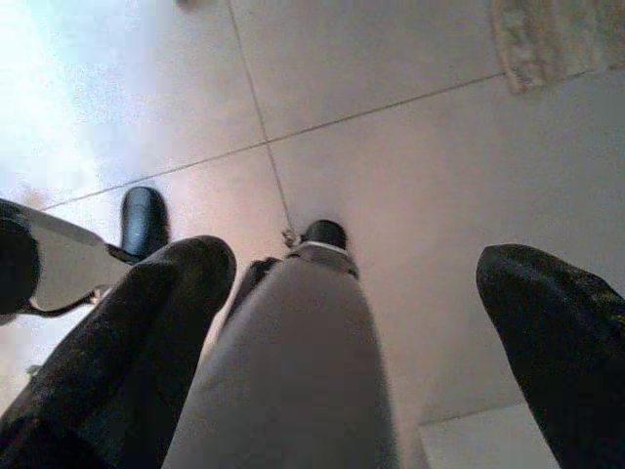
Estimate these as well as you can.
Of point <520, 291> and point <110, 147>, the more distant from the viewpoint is point <110, 147>.
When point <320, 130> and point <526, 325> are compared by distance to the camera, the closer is point <526, 325>.
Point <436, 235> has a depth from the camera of 58.6cm.
